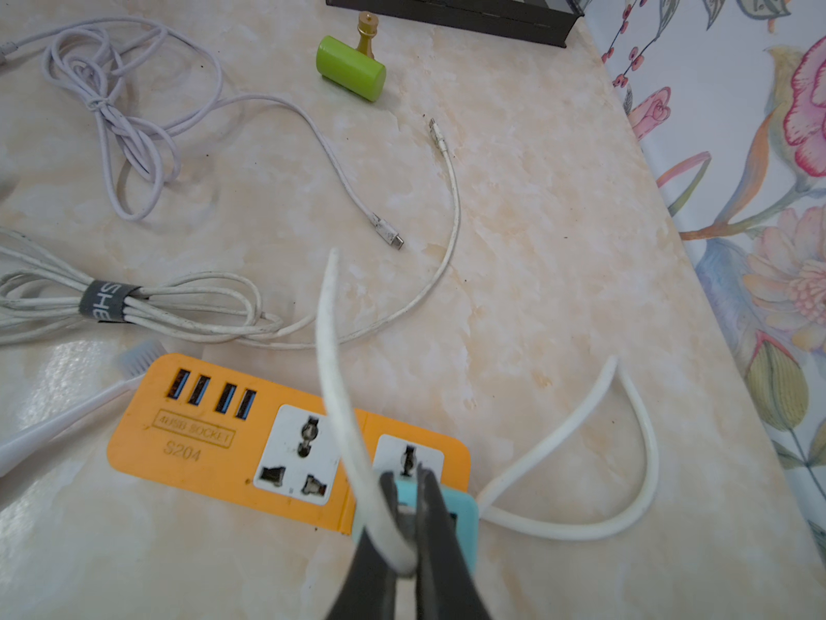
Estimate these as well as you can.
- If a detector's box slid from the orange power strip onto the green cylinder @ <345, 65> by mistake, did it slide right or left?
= right
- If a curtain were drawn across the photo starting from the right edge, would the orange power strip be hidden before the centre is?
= no
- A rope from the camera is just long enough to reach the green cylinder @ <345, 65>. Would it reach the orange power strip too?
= yes
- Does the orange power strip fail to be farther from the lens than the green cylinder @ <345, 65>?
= yes
